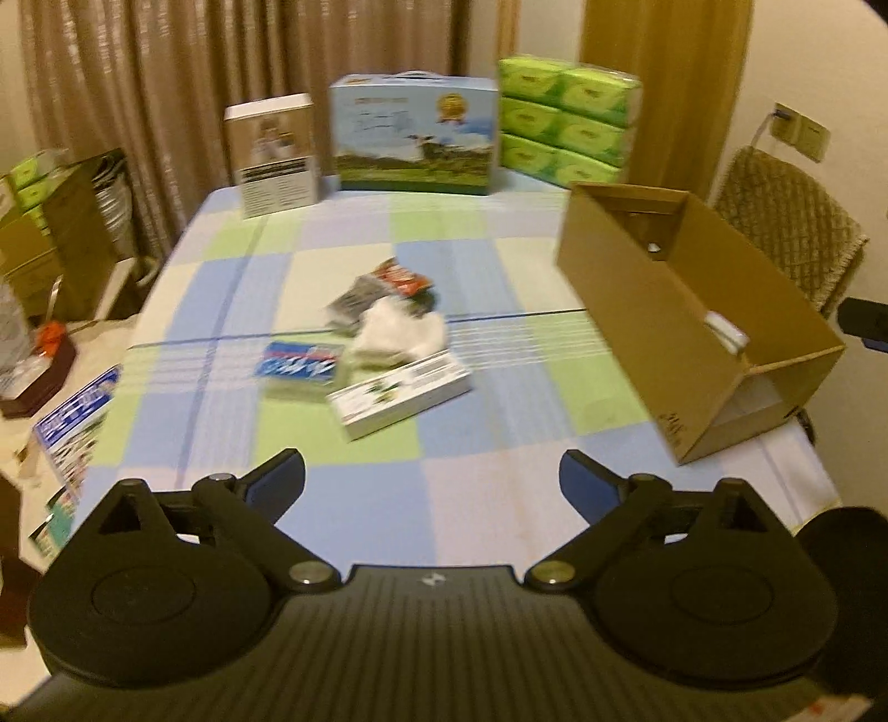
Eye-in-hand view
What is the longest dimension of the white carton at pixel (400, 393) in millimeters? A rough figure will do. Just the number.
130
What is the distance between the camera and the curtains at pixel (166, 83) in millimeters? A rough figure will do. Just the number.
1067
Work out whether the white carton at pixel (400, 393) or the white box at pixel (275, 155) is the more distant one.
white box
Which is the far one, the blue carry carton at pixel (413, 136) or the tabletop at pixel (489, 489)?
blue carry carton
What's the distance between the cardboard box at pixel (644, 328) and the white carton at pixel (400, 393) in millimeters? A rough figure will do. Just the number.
251
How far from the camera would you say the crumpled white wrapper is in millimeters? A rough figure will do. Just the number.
418
